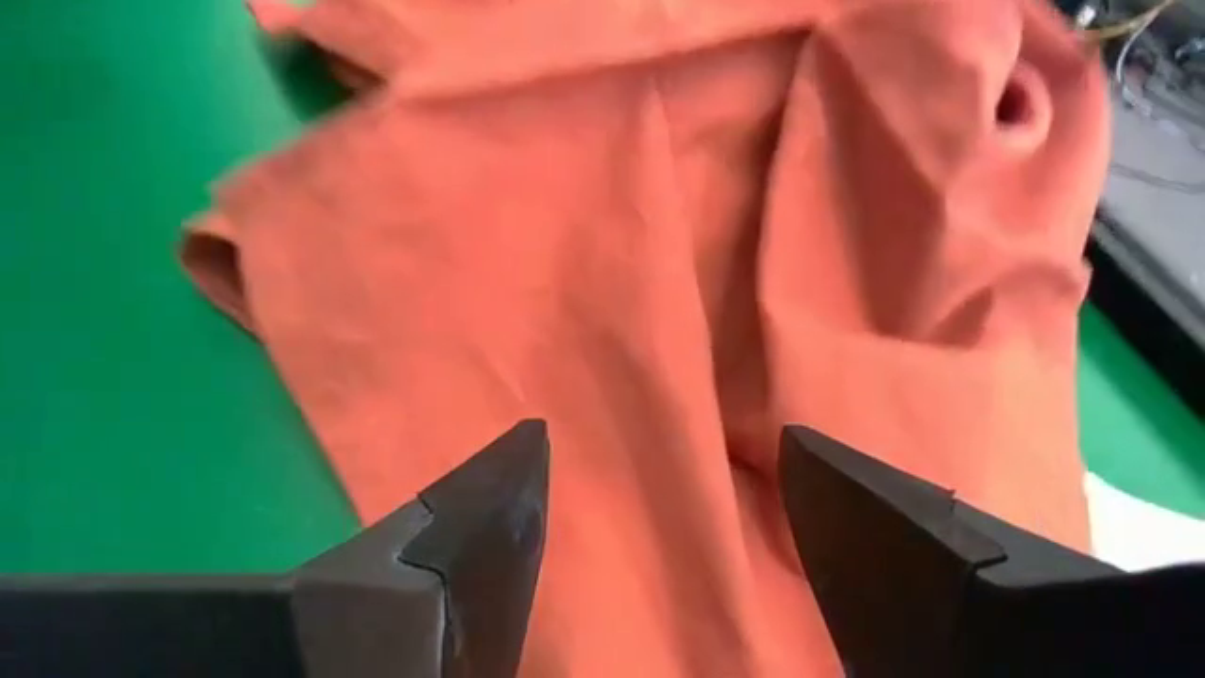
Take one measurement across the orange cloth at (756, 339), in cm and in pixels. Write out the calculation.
True size ≈ 21.4 cm
Endpoints: (262, 339), (1074, 339)
Apparent size = 1074 − 262 = 812 px
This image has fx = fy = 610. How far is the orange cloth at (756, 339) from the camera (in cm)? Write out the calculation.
Depth = focal length × true size ÷ apparent size = 610 × 21.4 ÷ 812 = 16.1 cm
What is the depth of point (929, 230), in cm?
15.6
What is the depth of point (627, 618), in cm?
12.8
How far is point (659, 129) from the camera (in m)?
0.17
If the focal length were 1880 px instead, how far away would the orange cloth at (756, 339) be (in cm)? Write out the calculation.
Depth = focal length × true size ÷ apparent size = 1880 × 21.4 ÷ 812 = 49.5 cm
